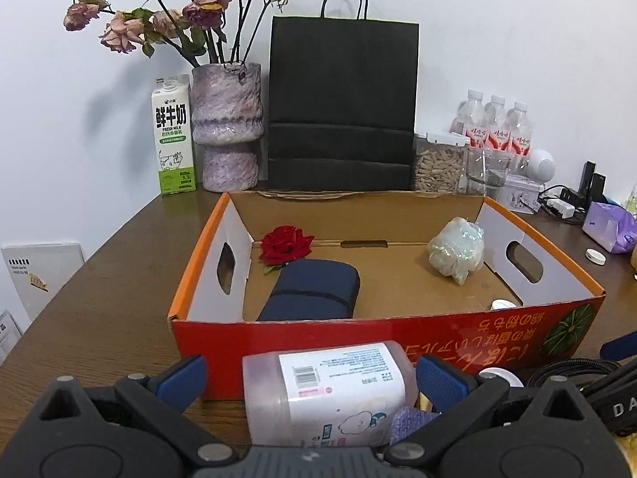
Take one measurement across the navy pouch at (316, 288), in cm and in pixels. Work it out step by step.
Physical span ≈ 7.5 cm
Edges: (272, 290), (359, 288)
Apparent span = sqrt((359 - 272)^2 + (290 - 288)^2) = 87 px
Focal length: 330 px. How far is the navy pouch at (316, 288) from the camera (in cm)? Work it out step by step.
Depth = focal length * physical span / apparent span = 330 * 7.5 / 87 = 28.4 cm
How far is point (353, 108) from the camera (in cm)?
50.9
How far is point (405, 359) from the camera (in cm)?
16.1
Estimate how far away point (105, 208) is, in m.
0.72
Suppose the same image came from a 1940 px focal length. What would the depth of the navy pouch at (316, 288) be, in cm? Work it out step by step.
Depth = focal length * physical span / apparent span = 1940 * 7.5 / 87 = 167.2 cm
